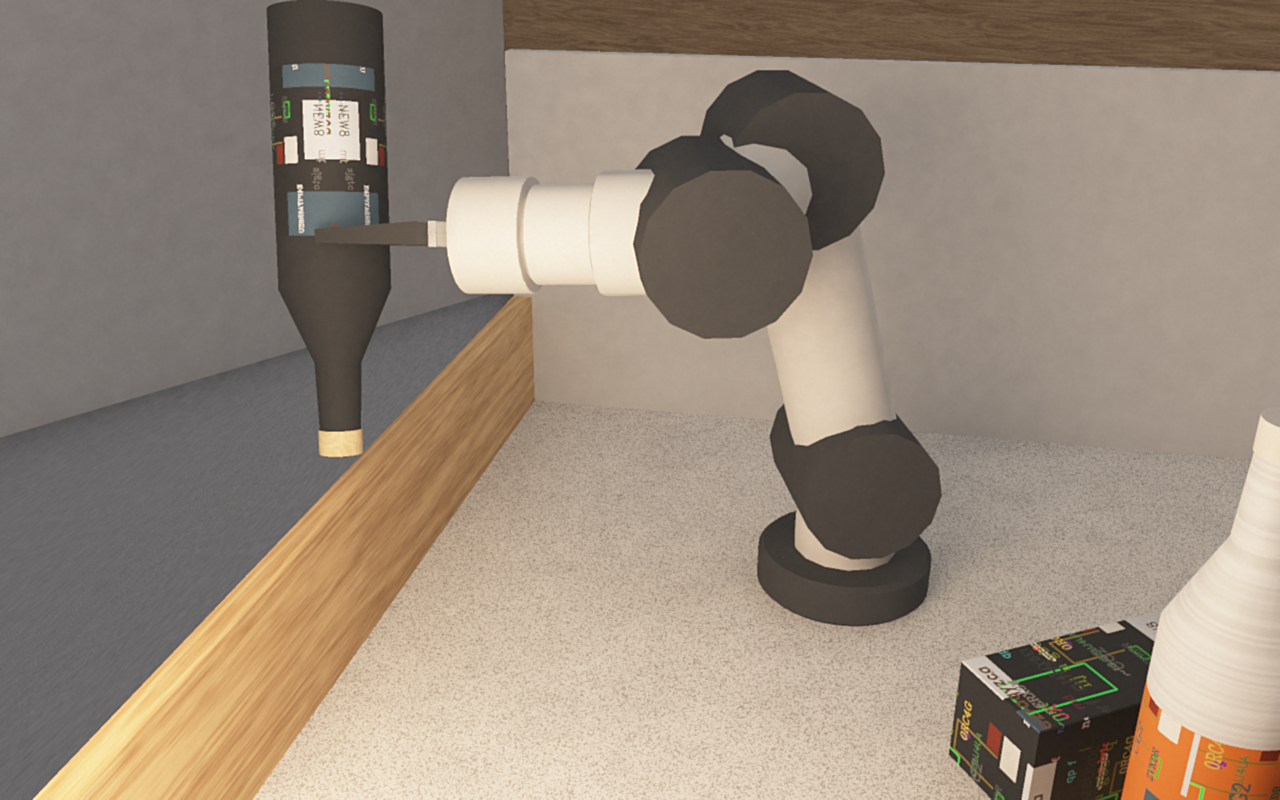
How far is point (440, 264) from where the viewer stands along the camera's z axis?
441.0 centimetres

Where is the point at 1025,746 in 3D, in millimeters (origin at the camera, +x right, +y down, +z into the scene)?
(226, 203, 683)

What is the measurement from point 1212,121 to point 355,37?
0.773 meters

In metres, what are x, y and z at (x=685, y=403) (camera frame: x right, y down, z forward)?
(0.050, 0.004, 1.274)

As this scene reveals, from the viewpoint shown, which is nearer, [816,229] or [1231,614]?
[1231,614]

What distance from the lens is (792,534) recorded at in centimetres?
96.1

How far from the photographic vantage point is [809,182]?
2.516ft

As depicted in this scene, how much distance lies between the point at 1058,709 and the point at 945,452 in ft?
1.712

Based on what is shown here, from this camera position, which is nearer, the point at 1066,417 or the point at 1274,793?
the point at 1274,793

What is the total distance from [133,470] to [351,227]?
107.06 inches

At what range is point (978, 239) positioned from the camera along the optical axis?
1.147m

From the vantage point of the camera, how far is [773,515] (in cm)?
106.4

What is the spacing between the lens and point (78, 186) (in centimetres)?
333.4

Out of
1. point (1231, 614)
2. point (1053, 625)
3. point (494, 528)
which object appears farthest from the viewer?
point (494, 528)

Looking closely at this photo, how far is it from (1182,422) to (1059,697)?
585 millimetres

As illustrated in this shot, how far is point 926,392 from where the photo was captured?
1.217 m

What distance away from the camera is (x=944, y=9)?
3.169m
